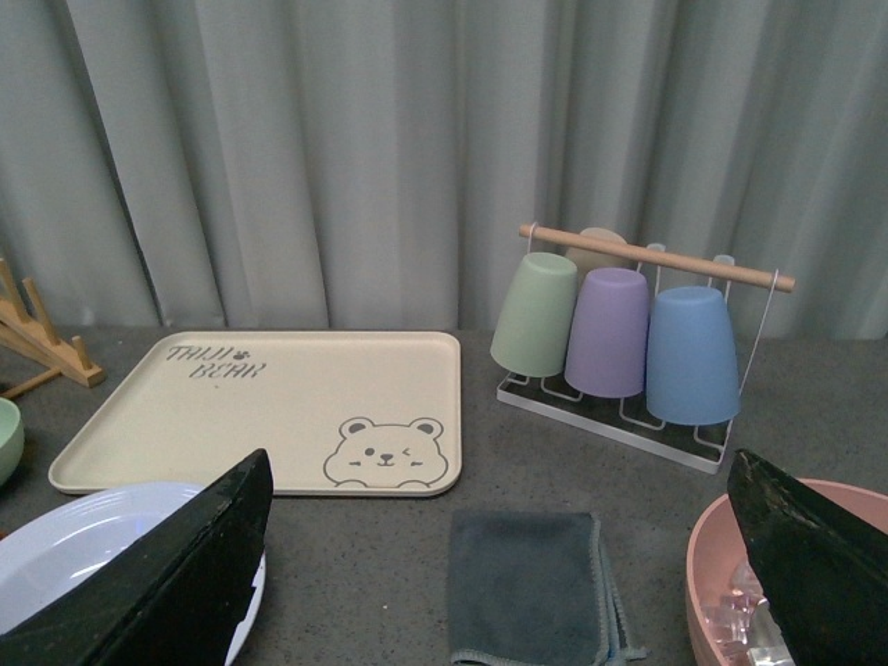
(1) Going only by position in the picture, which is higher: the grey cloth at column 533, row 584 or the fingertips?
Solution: The fingertips
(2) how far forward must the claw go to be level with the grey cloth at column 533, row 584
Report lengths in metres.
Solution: Around 0.183 metres
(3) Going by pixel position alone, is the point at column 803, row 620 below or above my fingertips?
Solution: Below
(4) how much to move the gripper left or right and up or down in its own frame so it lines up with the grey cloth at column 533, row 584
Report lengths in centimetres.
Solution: Right: 5.6 centimetres, then down: 28.6 centimetres
